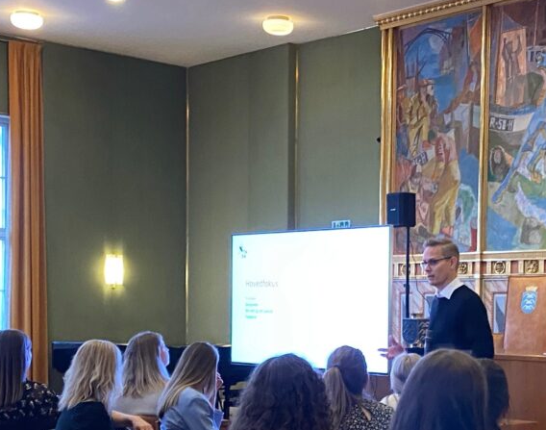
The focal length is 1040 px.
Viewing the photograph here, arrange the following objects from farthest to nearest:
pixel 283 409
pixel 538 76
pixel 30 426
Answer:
pixel 538 76
pixel 30 426
pixel 283 409

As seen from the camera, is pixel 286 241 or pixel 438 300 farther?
pixel 286 241

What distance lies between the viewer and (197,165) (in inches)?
502

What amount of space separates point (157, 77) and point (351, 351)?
8.80 meters

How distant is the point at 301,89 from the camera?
11725mm

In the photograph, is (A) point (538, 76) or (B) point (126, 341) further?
(B) point (126, 341)

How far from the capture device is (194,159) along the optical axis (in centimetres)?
1279

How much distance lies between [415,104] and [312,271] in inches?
76.8

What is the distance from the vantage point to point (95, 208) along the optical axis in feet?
39.3

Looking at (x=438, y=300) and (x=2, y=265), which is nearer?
(x=438, y=300)

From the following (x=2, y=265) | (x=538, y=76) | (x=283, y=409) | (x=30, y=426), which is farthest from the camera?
(x=2, y=265)

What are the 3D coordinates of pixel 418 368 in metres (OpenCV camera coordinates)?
(0.35, 0.37, 2.49)

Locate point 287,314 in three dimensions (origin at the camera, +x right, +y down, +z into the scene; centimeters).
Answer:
(15, 102, 1062)

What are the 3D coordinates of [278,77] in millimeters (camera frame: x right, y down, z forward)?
(57, -1537, 11836)

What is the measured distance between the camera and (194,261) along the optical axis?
12764 mm

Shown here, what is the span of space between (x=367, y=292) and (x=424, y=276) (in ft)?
2.43

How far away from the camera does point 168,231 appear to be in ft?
41.5

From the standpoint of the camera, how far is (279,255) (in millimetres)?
10855

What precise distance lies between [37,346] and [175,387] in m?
6.31

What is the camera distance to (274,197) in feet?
38.4

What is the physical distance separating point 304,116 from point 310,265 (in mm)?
1952

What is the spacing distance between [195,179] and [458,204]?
387 cm

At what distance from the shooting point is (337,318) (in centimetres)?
1013
